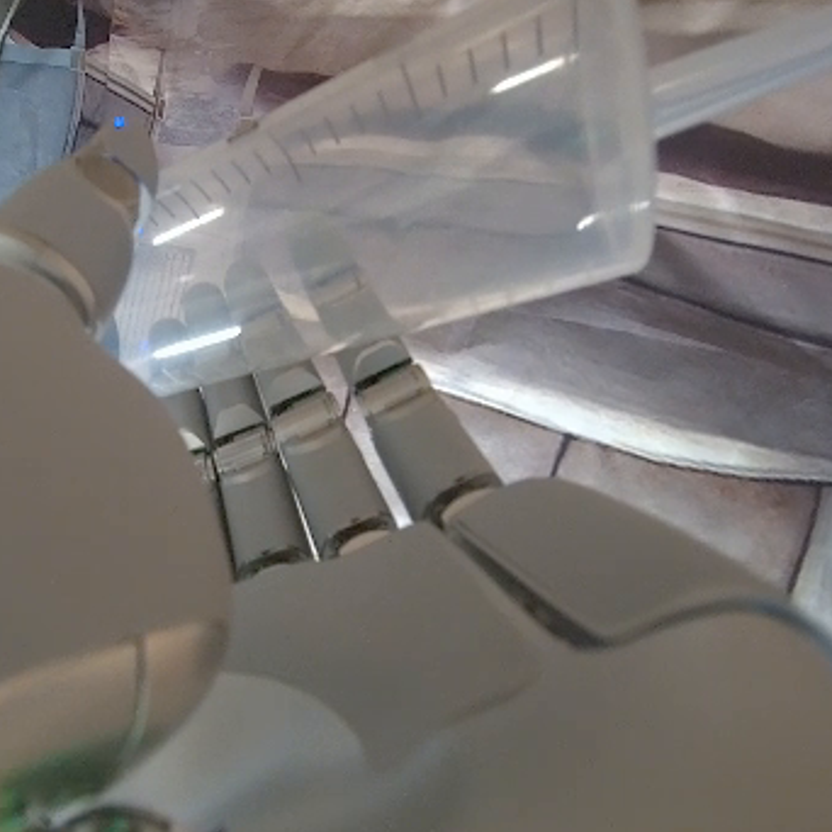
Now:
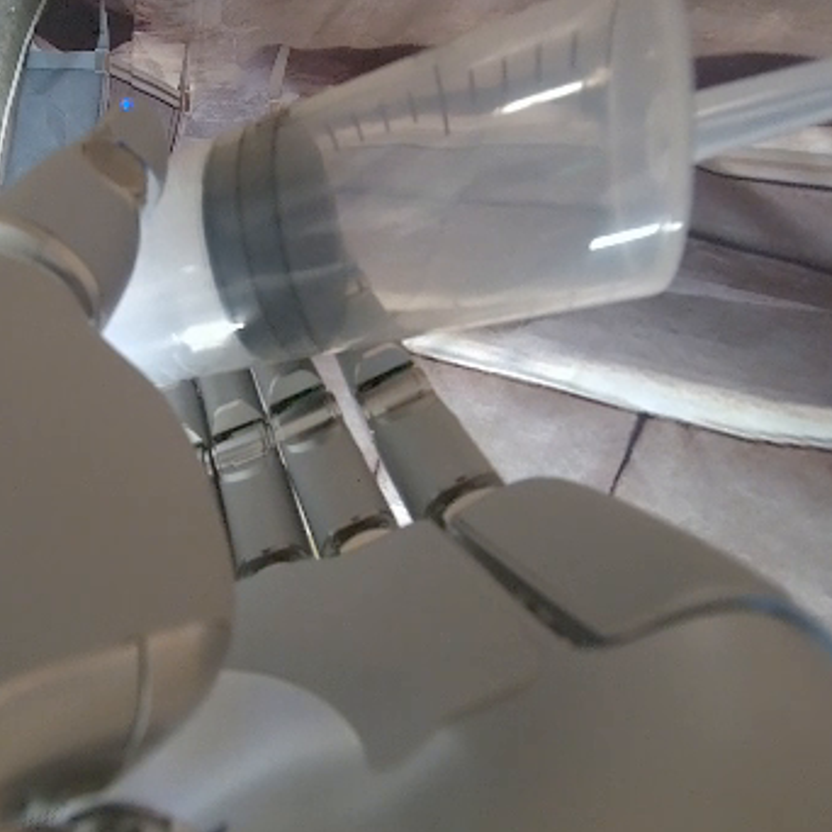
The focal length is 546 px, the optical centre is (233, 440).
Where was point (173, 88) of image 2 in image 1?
[148, 94]
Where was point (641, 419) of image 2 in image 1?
[566, 440]
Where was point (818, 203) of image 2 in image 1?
[721, 254]
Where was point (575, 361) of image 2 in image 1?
[511, 384]
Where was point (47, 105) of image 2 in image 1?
[21, 100]
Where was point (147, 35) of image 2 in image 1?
[123, 39]
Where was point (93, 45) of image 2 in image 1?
[69, 43]
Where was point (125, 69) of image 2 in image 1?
[100, 70]
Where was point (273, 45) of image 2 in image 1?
[246, 63]
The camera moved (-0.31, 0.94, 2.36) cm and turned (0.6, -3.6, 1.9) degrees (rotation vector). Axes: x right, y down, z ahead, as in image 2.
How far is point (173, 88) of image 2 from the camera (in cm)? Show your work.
In image 1: (148, 94)
Lens distortion: small, but non-square pixels can throw off triangulation
Estimated depth ≈ 69.1 cm
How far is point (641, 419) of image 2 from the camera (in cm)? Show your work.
In image 1: (566, 440)
Lens distortion: small
With the camera's turn undone = (566, 440) rotated by (-0.6, 3.6, -1.9) degrees = (615, 434)
Disparity in x = 615 - 641 = -26 px
Pixels from centre = 615 - 233 = 382 px
Depth = (focal length × move right - pixels from centre × move ahead) / disparity = (546 × (-0.31) - 382 × 2.36) / (-26) = (-169.26 - 901.52) / (-26) = -1070.78 / (-26) = 41.2 cm
